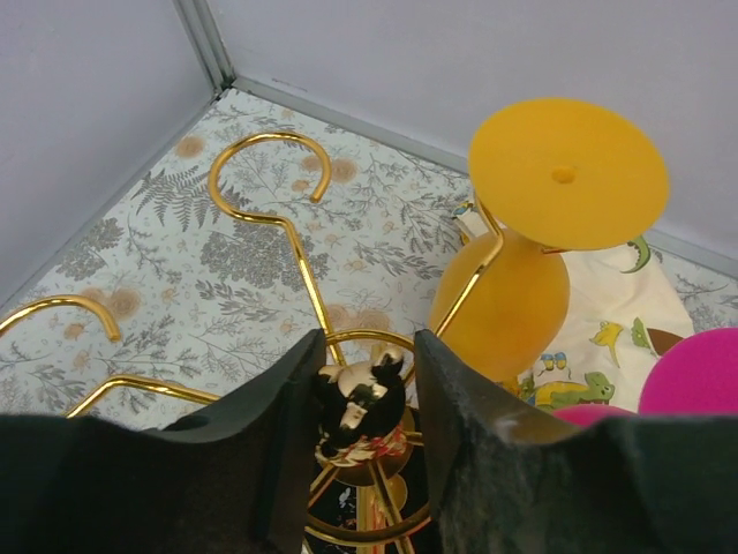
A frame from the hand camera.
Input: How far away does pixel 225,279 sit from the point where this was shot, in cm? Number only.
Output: 50.8
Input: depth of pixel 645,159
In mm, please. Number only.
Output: 171
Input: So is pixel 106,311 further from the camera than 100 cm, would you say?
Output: no
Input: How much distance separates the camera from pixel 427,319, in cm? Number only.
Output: 47.4
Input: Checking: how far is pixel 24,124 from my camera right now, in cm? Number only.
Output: 49.1
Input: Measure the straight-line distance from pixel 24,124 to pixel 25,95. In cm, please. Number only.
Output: 3.1
